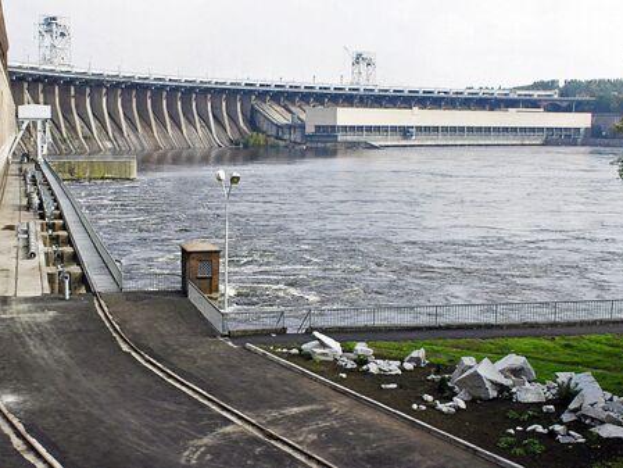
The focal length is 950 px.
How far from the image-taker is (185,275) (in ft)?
122

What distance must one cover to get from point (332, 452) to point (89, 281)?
21299 millimetres

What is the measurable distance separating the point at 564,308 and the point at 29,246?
1036 inches

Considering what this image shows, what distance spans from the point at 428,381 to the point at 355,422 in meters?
4.63

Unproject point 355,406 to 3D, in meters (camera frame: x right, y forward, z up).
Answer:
(1.12, 24.17, -4.36)

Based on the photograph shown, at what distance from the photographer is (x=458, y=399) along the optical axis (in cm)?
2462

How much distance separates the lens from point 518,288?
5660 cm

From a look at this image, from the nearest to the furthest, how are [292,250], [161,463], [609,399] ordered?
[161,463] < [609,399] < [292,250]

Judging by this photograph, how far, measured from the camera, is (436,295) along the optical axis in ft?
177

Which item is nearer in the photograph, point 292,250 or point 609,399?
point 609,399

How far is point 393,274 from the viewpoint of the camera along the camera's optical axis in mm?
60787

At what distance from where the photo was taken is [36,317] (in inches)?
1270

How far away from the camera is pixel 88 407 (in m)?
22.9

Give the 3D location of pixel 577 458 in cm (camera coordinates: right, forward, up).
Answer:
(581, 2096, -491)

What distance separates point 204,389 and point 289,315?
432 inches

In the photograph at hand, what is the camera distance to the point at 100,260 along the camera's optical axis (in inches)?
1772

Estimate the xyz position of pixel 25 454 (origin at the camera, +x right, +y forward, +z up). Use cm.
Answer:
(-594, 1962, -459)

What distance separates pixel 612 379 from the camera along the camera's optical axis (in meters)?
28.7

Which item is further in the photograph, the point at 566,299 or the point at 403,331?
the point at 566,299

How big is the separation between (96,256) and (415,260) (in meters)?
27.0

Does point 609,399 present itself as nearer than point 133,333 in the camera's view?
Yes

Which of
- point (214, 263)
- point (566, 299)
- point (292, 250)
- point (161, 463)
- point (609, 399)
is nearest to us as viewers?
point (161, 463)

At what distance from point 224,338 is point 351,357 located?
468cm
